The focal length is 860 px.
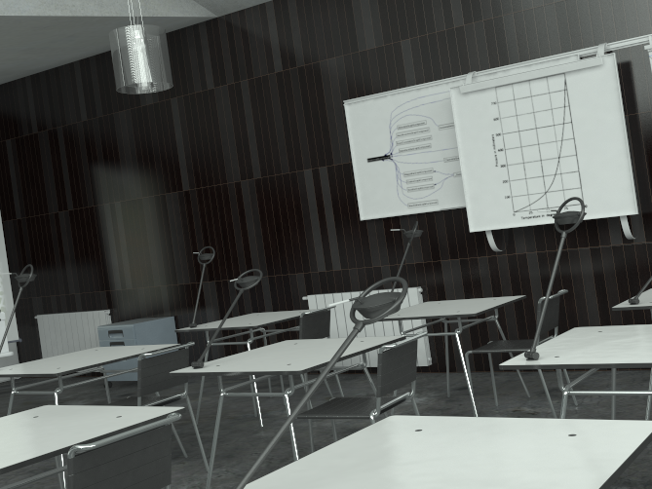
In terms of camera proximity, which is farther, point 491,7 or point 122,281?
point 122,281

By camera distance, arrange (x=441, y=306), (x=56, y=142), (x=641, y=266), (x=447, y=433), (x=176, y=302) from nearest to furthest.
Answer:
1. (x=447, y=433)
2. (x=441, y=306)
3. (x=641, y=266)
4. (x=176, y=302)
5. (x=56, y=142)

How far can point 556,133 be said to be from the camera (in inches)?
235

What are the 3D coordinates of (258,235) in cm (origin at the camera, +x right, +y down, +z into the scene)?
(-60, -8, 768)

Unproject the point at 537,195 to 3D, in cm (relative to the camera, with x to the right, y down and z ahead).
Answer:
(148, -35, 607)

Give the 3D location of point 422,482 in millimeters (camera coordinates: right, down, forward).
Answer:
(188, 465, 1696)

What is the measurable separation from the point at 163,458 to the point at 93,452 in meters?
0.29

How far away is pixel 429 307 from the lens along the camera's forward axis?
5.43m

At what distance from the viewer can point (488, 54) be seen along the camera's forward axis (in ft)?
21.1

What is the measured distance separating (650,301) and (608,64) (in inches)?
80.7

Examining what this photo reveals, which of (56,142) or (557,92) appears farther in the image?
(56,142)

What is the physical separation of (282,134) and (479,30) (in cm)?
194

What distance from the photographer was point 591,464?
169 cm

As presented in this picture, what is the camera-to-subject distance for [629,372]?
19.7 ft

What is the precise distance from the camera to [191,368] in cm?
377

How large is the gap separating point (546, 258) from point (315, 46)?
2.63 metres

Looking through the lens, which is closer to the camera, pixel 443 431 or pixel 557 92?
pixel 443 431

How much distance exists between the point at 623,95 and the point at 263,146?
307cm

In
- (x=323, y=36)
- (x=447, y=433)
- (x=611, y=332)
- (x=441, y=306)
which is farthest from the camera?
(x=323, y=36)

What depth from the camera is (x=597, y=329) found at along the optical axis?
11.7 ft

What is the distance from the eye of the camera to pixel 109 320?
28.8ft

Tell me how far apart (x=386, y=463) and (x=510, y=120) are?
4635 mm

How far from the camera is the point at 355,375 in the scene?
23.6 feet
